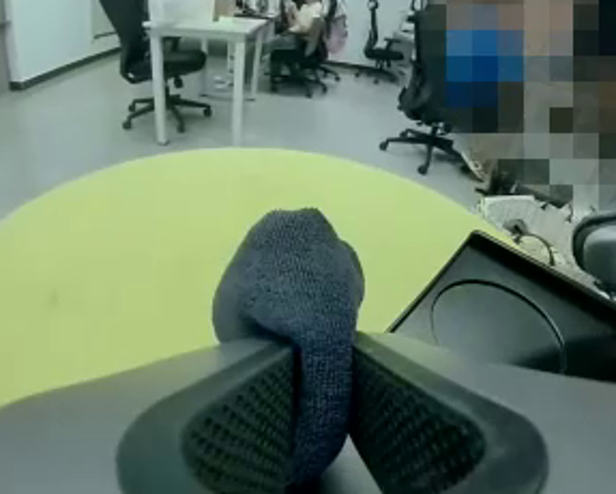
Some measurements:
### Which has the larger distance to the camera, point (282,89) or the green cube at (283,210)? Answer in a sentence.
I can't find the green cube in this picture.

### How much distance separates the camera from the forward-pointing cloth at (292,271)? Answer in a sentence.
It's about 10 cm away.

